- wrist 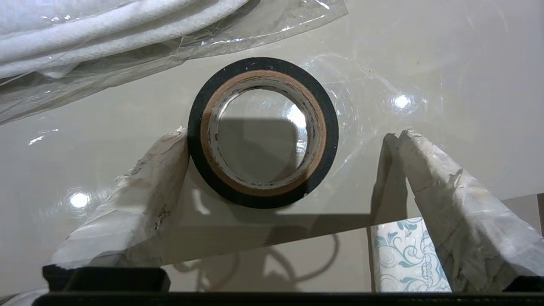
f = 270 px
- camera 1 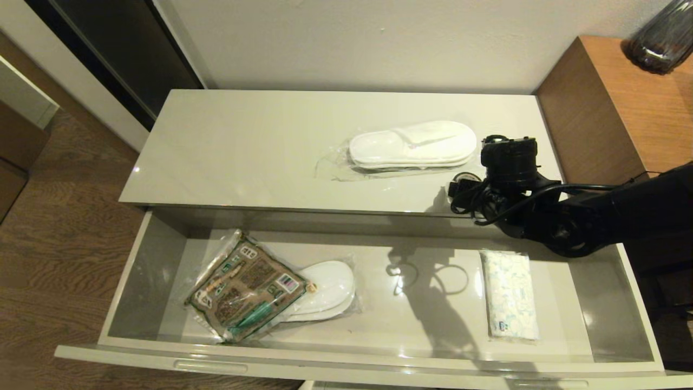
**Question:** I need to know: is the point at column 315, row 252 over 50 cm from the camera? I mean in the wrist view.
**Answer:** No.

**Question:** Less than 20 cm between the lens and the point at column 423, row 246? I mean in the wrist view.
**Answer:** No.

